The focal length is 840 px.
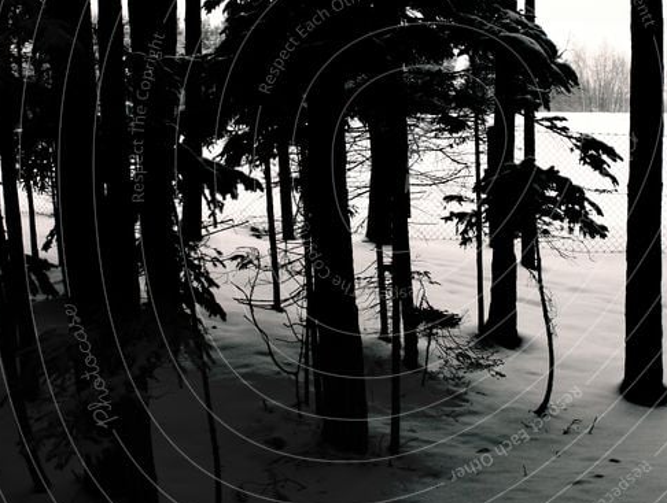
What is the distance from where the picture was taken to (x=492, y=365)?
9.27 m

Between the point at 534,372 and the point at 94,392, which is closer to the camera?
the point at 94,392

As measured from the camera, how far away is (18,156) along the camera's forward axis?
6387 mm

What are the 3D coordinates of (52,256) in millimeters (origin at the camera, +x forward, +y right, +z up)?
(13521, -4306, -65)

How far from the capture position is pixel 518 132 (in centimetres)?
1413

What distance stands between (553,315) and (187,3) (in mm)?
7171

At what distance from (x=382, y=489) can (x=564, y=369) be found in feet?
13.1

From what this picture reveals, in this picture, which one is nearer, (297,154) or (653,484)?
(653,484)

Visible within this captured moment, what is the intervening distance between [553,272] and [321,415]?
8.12 meters

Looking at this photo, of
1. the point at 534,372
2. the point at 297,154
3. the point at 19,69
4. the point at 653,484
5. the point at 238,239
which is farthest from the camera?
the point at 238,239

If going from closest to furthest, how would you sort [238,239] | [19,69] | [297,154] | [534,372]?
[19,69], [297,154], [534,372], [238,239]

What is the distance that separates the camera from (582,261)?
15.5 meters

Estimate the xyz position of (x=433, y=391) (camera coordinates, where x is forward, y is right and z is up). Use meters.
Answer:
(9.23, 1.09, -1.52)

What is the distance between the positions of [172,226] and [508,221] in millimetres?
4137

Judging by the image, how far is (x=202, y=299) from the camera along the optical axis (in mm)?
5720

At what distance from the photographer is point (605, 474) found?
7.17 meters

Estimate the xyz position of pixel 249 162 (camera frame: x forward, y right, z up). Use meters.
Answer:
(7.64, -0.75, 0.81)

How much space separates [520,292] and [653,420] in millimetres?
5026

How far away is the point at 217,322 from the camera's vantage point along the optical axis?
1045 cm

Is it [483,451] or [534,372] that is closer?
[483,451]

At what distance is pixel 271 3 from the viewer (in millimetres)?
6807

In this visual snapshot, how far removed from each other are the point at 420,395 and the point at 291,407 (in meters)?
1.50

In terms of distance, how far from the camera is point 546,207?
824 centimetres
